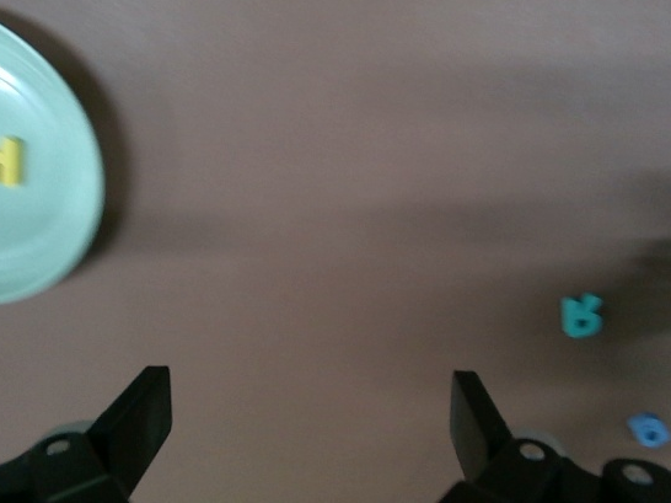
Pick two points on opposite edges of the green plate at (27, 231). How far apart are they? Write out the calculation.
True size ~ 17.0 cm
Edges: (23, 42), (23, 297)
Apparent size = 297 - 42 = 255 px
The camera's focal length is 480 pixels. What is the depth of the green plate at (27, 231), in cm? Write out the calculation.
Distance = focal length * true size / apparent size = 480 * 17.0 / 255 = 32.0 cm
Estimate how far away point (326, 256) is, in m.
0.36
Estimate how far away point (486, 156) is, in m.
0.34
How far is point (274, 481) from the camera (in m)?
0.43
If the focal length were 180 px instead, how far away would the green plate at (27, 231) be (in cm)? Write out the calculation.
Distance = focal length * true size / apparent size = 180 * 17.0 / 255 = 12.0 cm
